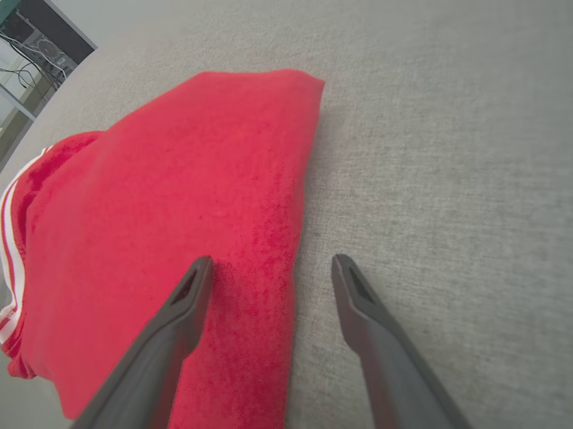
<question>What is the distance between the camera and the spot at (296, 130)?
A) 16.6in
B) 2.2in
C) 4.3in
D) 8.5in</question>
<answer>C</answer>
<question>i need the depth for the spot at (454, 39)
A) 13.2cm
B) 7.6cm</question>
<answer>A</answer>
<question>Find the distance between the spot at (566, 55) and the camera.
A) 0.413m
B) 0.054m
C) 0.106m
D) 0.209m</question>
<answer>C</answer>
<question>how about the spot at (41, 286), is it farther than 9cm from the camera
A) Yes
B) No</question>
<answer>A</answer>
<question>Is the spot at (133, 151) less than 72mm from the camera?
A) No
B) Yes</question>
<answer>A</answer>
